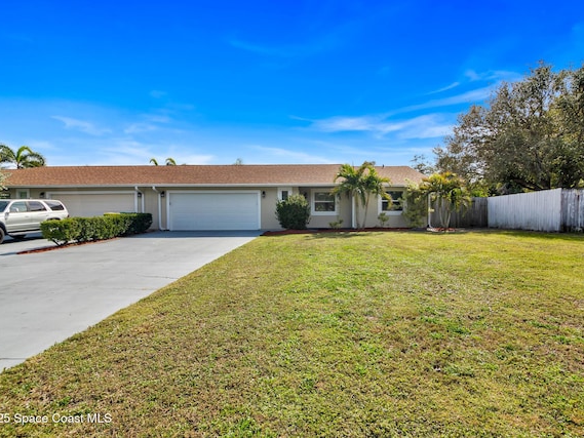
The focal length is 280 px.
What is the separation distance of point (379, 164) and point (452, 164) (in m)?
6.20

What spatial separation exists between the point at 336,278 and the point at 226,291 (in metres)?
1.95

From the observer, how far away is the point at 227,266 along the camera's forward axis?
6.67 meters

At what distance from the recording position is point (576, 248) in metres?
7.24

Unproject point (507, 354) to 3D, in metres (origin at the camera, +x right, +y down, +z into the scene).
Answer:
(2.04, 1.28, 2.60)

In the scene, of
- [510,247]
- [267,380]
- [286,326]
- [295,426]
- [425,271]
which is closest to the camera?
[295,426]

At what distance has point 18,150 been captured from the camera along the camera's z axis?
80.5 feet

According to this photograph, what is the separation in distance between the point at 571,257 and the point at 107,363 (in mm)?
8710

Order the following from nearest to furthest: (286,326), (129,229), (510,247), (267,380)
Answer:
(267,380), (286,326), (510,247), (129,229)

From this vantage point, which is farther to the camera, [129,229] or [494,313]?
[129,229]

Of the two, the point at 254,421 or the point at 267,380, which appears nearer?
the point at 254,421

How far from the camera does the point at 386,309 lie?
12.1 feet

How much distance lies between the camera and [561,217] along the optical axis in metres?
11.3

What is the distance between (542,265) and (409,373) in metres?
5.19

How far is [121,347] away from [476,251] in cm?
783

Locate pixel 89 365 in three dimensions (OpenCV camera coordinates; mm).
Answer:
(-1867, 1358, 2676)

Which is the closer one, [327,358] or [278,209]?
[327,358]

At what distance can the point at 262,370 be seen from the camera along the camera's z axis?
247cm

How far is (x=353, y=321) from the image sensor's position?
3.36m

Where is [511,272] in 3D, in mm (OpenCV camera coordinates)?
(4082, 988, 5104)

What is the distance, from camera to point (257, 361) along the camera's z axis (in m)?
2.61

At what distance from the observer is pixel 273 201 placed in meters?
15.8

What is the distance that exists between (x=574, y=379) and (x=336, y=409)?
6.59ft
